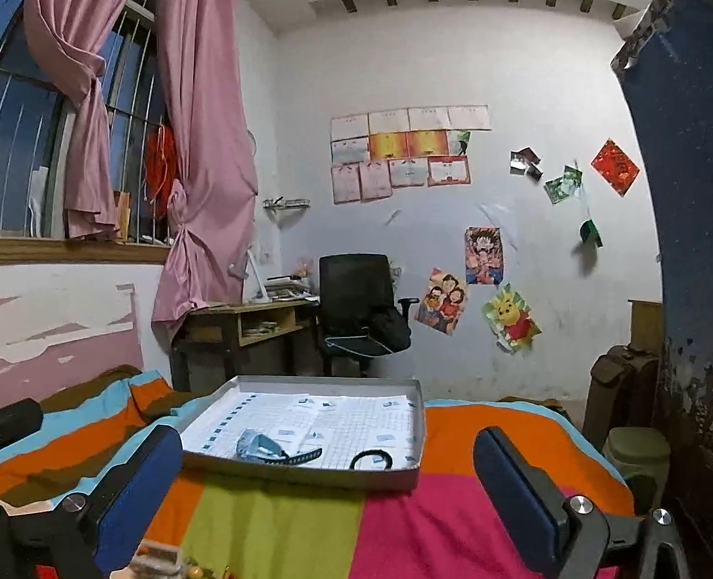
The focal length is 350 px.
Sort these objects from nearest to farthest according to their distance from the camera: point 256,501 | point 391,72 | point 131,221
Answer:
point 256,501
point 131,221
point 391,72

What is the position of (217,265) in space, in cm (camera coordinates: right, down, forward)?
(-70.4, -13.2, 167.1)

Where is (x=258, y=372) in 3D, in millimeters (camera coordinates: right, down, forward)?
(-595, 501, 2013)

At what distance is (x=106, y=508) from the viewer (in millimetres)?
52

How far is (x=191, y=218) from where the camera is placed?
1546 millimetres

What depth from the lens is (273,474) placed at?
0.353 m

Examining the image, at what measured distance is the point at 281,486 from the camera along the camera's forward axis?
14.18 inches

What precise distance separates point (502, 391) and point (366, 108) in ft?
7.090

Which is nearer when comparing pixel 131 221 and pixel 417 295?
pixel 131 221

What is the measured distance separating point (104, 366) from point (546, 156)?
2674 mm

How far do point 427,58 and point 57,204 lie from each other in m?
2.519

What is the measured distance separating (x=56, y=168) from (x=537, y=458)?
1.499 meters

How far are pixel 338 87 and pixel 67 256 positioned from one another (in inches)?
88.03

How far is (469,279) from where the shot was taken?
6.966ft

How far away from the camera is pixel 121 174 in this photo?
1152mm

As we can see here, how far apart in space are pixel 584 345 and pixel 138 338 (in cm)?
247.6

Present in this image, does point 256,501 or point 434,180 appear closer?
point 256,501

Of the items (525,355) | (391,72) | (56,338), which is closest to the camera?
(56,338)

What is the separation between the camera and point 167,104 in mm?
1319

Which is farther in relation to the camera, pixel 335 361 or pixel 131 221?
pixel 335 361

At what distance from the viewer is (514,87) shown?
201.2 centimetres

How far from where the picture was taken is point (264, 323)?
5.012 ft

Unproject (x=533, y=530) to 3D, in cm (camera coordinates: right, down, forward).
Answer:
(4.5, 5.6, 6.1)
